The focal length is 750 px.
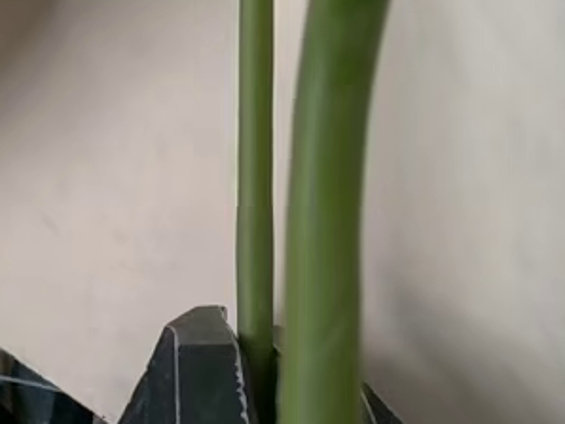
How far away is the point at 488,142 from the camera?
105 mm

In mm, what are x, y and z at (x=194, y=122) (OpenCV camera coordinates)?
(-14, -14, 120)

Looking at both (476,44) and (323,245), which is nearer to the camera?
(323,245)

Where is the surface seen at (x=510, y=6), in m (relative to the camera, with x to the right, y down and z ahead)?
(0.030, -0.027, 0.107)

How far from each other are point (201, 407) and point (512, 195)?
0.055 meters

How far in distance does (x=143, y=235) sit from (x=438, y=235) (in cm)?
4.7

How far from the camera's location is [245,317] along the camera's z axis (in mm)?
80

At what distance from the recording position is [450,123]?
0.108m

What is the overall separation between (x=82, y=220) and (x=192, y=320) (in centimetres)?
5.7

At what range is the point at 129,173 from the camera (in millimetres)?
125

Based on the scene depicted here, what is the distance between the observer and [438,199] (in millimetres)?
106

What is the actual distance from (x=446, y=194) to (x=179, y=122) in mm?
43

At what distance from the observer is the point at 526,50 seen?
0.347 ft

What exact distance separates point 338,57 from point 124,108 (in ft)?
0.239

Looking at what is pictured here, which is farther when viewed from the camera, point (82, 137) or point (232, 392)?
point (82, 137)

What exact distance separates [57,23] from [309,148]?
0.089 metres

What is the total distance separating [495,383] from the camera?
0.326 ft

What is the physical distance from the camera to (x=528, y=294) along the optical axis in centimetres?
10.0

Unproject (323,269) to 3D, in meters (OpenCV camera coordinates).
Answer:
(0.003, 0.005, 0.061)

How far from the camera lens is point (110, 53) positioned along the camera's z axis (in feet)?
0.421
